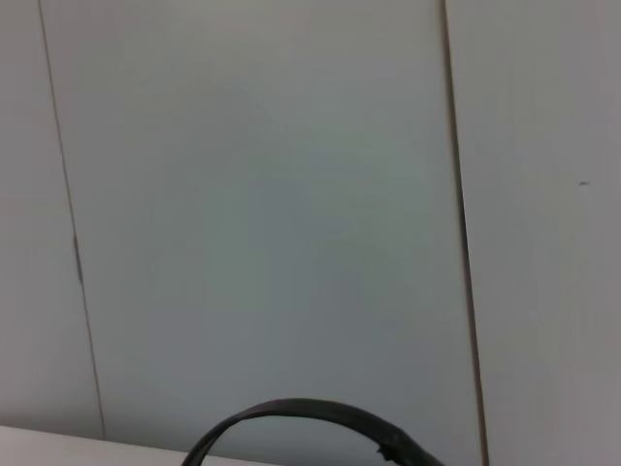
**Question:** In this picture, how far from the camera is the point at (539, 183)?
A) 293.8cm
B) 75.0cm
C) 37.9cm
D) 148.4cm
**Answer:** C) 37.9cm

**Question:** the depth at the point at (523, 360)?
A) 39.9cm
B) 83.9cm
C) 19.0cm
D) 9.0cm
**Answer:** A) 39.9cm

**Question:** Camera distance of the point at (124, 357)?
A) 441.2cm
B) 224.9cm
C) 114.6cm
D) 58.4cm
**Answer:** D) 58.4cm

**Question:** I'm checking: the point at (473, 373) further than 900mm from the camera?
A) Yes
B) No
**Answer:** B) No

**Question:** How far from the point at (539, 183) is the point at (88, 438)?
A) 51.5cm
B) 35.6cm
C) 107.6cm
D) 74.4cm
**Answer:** A) 51.5cm

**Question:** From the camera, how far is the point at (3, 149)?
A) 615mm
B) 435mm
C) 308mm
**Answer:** A) 615mm

